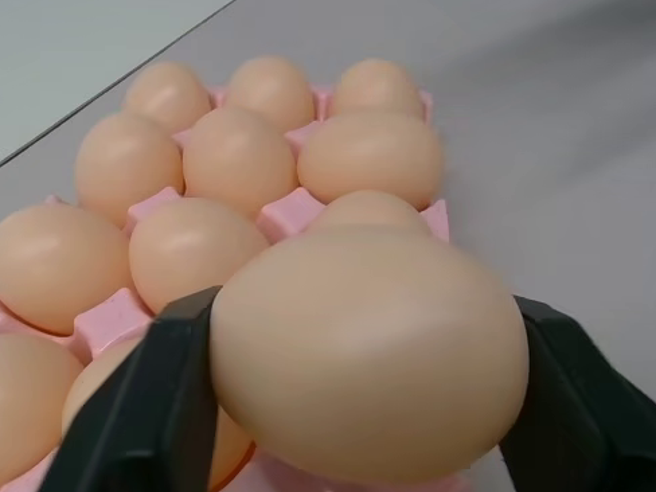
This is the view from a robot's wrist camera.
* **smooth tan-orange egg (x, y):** 369,348
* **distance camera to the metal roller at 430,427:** Metal roller not found.
